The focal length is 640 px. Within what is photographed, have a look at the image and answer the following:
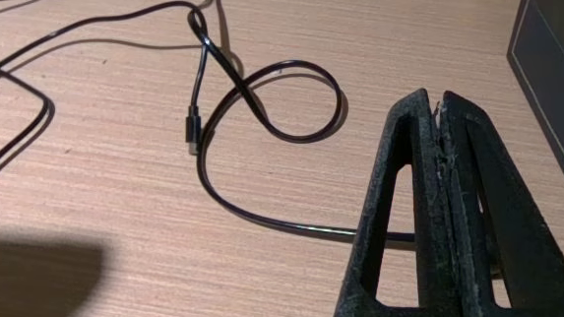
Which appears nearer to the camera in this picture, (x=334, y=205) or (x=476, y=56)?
(x=334, y=205)

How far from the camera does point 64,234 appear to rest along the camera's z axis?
1.149ft

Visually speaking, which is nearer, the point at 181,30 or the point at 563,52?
the point at 563,52

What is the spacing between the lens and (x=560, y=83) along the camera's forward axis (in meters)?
0.35

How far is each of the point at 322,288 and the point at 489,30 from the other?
0.24 meters

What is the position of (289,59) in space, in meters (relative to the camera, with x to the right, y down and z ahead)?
(0.007, -0.068, 0.435)

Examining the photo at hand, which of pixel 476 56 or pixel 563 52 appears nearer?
pixel 563 52

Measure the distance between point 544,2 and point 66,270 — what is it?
29.8cm

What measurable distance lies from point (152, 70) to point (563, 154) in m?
0.27

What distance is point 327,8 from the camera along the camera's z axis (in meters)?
0.47

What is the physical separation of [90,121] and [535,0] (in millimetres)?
281

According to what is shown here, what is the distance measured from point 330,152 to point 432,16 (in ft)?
0.51

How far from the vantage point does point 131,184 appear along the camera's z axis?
372 millimetres

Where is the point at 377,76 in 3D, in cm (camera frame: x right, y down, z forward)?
(6.5, -5.5, 41.9)

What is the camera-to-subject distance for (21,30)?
474 mm

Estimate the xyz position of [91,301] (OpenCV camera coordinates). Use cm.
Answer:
(-8.8, 6.8, 32.2)

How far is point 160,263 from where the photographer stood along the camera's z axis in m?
0.33

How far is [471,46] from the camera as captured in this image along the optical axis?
434mm

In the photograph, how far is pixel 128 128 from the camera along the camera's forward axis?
0.40m

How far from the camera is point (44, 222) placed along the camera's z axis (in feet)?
1.17

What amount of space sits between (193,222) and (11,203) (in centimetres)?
10.0
